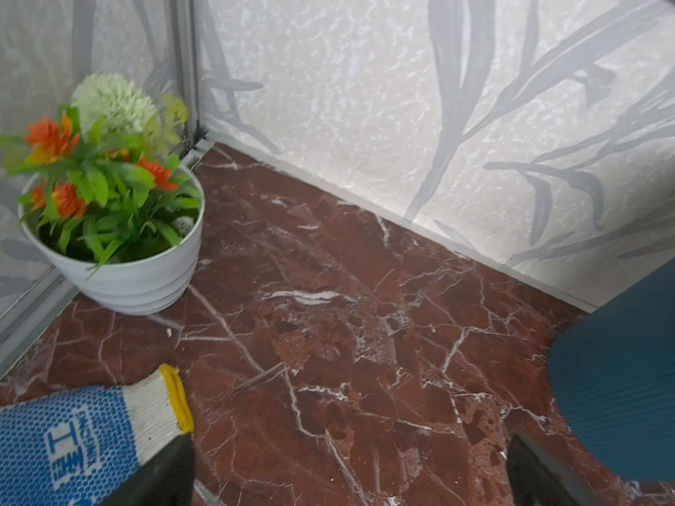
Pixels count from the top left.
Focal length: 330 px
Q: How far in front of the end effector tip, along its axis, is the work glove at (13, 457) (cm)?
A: Approximately 10.7 cm
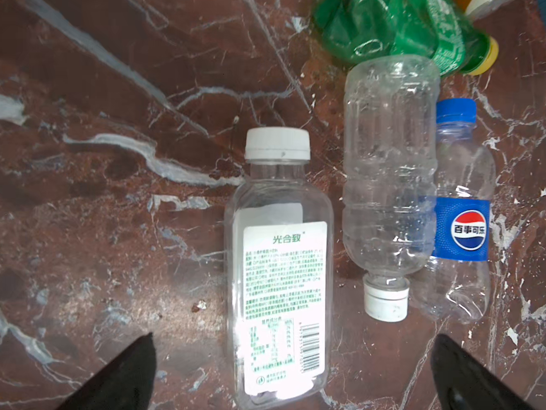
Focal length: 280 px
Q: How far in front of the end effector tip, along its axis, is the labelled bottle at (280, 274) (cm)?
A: Approximately 6.7 cm
